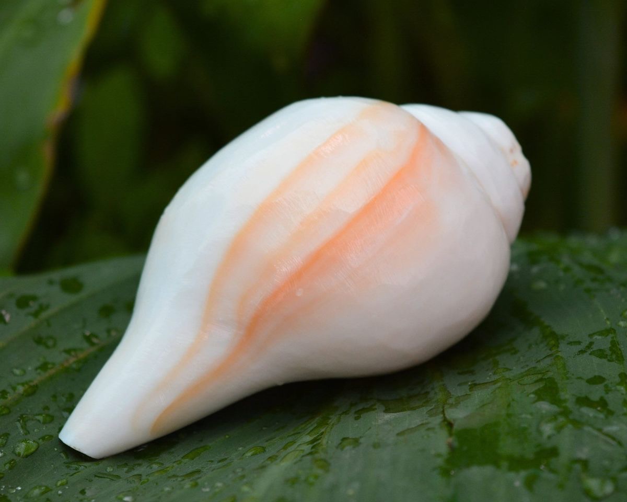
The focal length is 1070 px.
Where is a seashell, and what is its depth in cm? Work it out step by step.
Pixel: (311, 263)
Opposite edges: (59, 436), (514, 138)
Span in pixels = √((514 − 59)² + (436 − 138)²) = 544 px
True span ≈ 8.0 cm
Depth = focal length × true span ÷ span in pixels = 1070 × 8.0 ÷ 544 = 15.7 cm
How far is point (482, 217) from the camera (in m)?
0.161
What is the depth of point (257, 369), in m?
0.161
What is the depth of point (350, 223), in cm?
15.4
